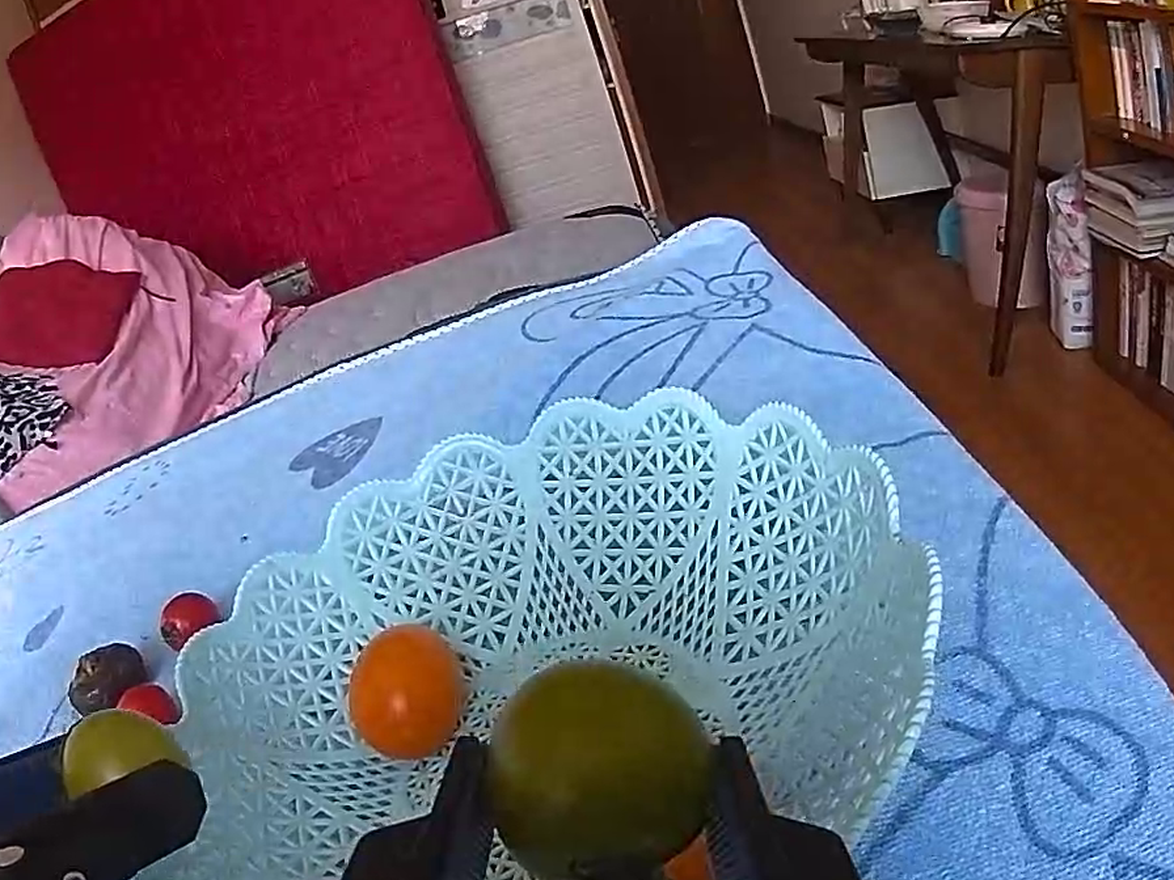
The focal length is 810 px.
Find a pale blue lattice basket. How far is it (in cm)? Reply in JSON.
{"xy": [743, 562], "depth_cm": 23.9}
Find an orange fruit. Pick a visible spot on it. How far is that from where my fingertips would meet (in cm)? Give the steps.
Where the fingertips would meet: at (598, 783), depth ~ 12.9 cm
Orange fruit: at (408, 675), depth ~ 23.1 cm
Forward = object depth - fingertip depth = 23.1 - 12.9 = 10.2 cm
Right of the fingertips ~ -5.5 cm
Down from the fingertips ~ -0.3 cm
Total distance = sqrt(forward**2 + right**2 + down**2) = sqrt(10.2**2 + (-5.5)**2 + (-0.3)**2) = 11.6 cm
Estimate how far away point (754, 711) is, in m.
0.213
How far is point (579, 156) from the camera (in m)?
3.064
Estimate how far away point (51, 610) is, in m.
0.421
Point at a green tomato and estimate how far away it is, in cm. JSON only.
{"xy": [110, 745], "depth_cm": 14.6}
